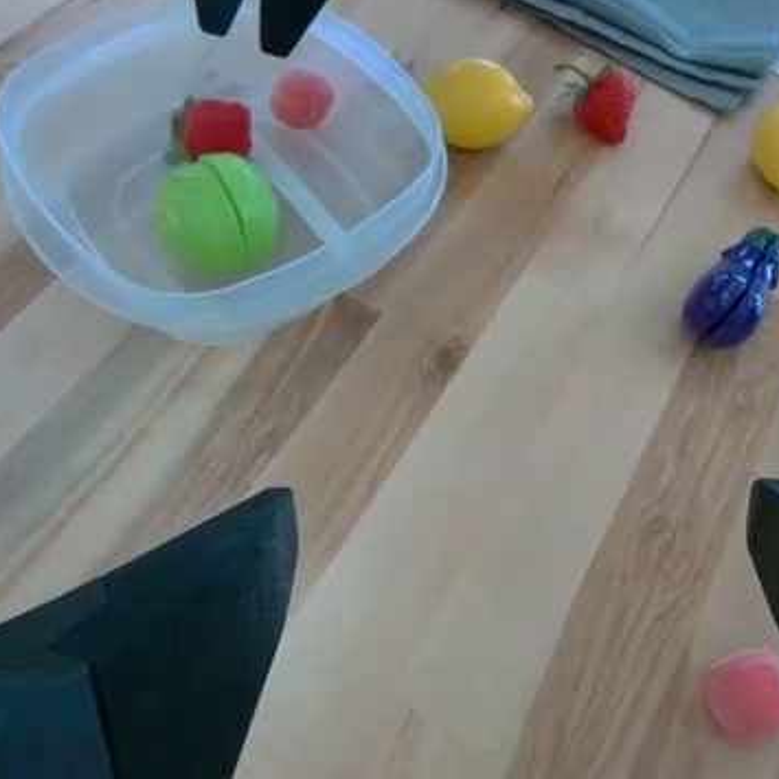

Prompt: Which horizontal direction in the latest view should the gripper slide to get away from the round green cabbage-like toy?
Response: Right.

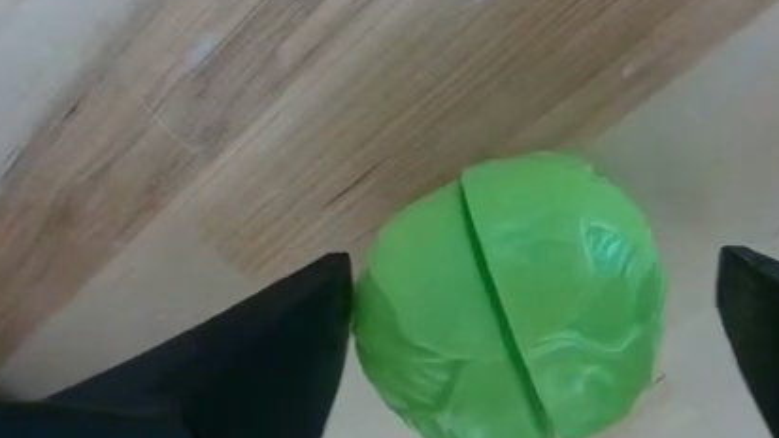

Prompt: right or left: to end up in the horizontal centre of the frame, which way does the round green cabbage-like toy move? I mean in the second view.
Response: Left.

